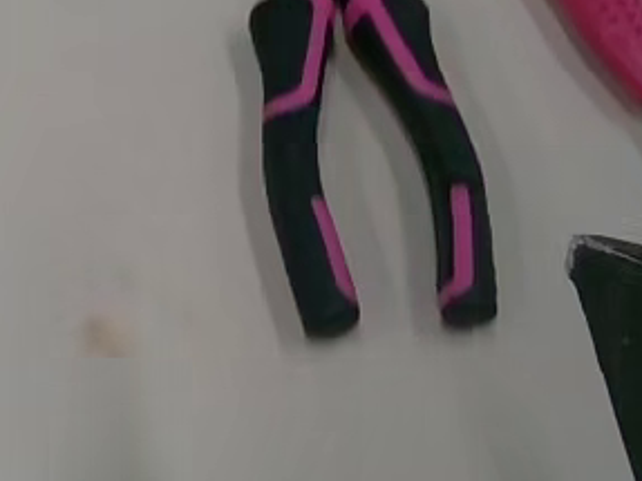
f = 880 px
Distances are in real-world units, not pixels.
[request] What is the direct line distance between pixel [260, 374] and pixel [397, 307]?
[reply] approximately 3.7 cm
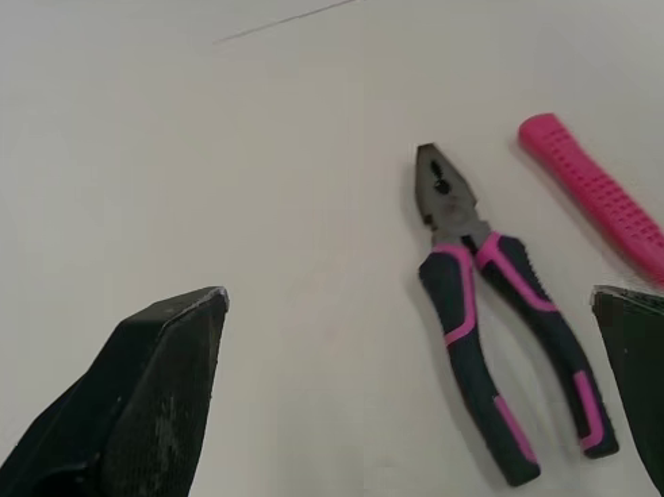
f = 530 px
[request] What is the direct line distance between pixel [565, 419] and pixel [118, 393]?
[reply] approximately 18.9 cm
